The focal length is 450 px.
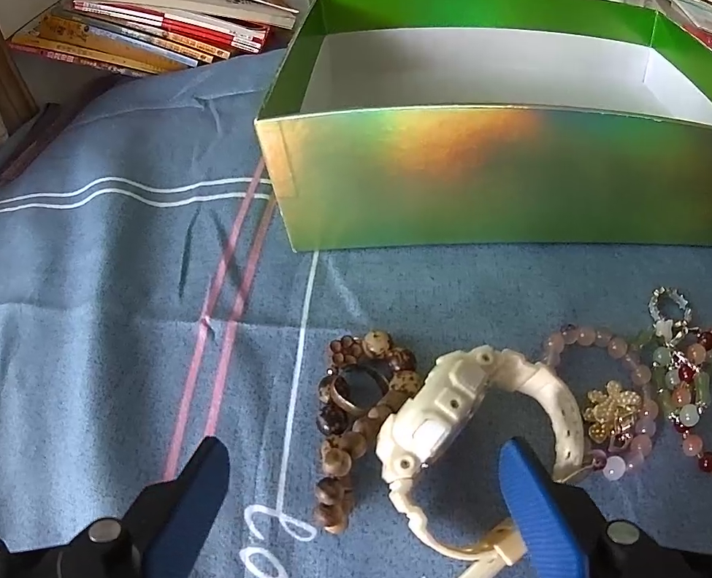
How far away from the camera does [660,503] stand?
0.117 meters

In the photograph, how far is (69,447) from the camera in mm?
158

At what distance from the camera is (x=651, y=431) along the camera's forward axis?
13.2 centimetres

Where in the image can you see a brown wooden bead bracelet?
(344, 423)

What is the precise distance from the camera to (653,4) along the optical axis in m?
0.331

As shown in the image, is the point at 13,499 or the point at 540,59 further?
the point at 540,59

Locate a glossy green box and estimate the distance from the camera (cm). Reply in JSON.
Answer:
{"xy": [537, 182], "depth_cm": 16.9}

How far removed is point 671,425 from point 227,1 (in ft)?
1.519

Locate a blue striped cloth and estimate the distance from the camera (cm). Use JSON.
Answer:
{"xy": [70, 314], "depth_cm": 20.8}

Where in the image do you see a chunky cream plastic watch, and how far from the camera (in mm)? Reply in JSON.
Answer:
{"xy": [435, 423], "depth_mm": 111}

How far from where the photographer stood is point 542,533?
0.252 ft

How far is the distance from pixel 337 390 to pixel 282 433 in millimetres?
27

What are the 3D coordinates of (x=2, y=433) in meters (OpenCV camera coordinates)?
(-0.179, 0.068, 0.166)

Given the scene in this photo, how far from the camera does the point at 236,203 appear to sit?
0.792ft

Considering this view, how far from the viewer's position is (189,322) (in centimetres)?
19.4

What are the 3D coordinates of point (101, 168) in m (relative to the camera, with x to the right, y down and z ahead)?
(-0.194, -0.096, 0.297)

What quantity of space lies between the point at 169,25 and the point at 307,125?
12.94 inches

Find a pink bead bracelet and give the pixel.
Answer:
[603,401]

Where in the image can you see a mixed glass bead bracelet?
[698, 401]

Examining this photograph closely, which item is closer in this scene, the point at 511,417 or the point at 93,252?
the point at 511,417

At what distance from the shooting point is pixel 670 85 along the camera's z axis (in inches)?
10.30

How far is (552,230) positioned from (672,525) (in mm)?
135
